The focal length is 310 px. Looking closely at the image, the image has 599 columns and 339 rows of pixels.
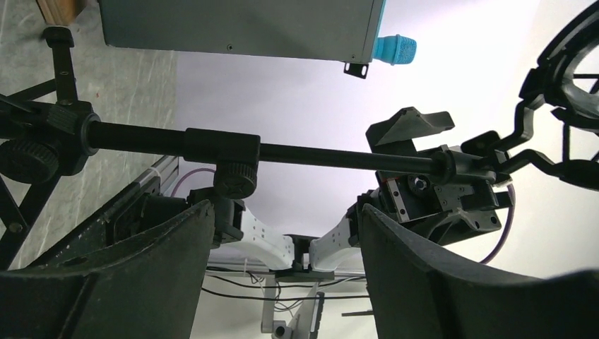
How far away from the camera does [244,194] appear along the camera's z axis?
0.16m

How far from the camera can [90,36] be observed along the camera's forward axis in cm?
28.0

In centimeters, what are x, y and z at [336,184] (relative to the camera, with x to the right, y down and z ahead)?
(10.1, 3.5, 81.8)

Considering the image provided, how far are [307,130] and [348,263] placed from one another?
397mm

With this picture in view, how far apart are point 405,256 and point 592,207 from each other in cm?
121.7

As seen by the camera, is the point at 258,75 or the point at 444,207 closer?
the point at 444,207

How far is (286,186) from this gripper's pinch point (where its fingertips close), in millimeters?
645

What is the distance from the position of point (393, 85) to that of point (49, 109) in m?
0.75

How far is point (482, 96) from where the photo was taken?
82.1 cm

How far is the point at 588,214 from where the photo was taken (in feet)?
3.07

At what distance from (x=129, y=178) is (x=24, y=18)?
251mm

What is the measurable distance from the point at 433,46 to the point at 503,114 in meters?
0.30

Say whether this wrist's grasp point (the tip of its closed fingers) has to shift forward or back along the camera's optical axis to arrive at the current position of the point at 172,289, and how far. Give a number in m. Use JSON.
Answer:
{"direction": "back", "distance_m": 0.051}

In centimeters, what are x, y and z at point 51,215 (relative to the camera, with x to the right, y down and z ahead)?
(-20.3, 3.7, 24.9)

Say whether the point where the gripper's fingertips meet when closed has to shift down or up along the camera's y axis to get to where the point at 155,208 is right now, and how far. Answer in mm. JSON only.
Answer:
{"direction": "down", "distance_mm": 36}

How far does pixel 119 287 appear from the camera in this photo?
0.07 meters

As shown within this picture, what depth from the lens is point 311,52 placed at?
0.33m

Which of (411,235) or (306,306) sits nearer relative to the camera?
(411,235)

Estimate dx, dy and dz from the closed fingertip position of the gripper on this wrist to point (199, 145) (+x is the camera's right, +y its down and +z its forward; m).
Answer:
(-0.046, -0.031, 0.010)

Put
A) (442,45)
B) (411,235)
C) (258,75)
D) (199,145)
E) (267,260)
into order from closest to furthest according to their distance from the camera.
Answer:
1. (411,235)
2. (199,145)
3. (267,260)
4. (258,75)
5. (442,45)

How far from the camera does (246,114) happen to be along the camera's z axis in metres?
0.72

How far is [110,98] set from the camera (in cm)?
33.4

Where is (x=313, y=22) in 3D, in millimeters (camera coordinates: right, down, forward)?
(16, -155, 316)

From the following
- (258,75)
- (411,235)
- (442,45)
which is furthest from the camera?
(442,45)

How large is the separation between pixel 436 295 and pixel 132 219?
432 mm

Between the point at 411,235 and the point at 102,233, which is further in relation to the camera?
the point at 102,233

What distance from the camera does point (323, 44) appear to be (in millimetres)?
334
